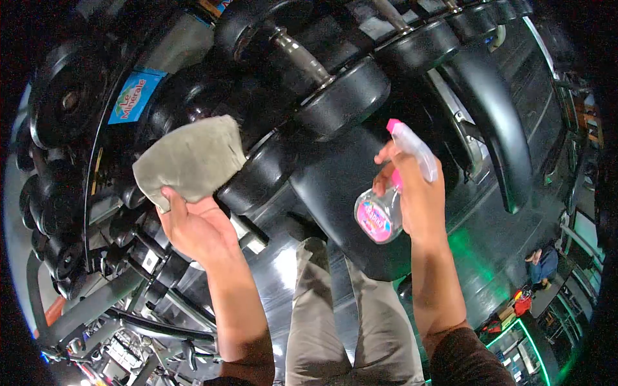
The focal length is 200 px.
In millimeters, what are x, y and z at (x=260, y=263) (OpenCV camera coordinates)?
(-293, 423, 1124)

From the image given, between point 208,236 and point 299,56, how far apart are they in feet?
1.02

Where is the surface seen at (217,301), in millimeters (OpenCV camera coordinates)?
(-133, 154, 232)

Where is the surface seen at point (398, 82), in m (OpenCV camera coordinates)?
(0.355, -0.445, 0.641)

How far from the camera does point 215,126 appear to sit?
24.2 cm

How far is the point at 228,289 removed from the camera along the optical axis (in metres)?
0.23

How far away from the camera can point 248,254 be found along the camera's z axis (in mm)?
1071

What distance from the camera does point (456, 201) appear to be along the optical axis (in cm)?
91.4

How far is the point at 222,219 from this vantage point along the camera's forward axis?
0.26 meters

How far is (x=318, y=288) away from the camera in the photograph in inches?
26.87

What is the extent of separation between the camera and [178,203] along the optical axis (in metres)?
0.22

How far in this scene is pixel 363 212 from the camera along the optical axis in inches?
11.99

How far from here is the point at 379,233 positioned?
0.29m
